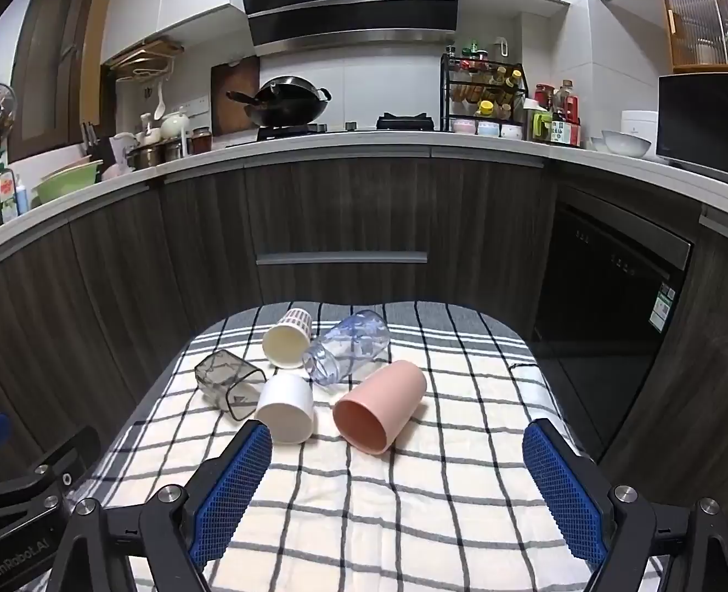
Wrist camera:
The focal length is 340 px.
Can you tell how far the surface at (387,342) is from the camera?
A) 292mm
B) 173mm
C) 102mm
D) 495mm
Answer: D) 495mm
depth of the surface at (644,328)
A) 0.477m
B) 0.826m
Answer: A) 0.477m
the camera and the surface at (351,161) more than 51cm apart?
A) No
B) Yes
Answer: B) Yes
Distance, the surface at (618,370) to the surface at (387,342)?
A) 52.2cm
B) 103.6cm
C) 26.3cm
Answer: A) 52.2cm
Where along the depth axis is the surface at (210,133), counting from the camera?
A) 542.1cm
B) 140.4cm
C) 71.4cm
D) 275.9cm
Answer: B) 140.4cm
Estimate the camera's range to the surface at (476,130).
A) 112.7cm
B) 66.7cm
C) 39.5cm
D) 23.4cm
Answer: A) 112.7cm
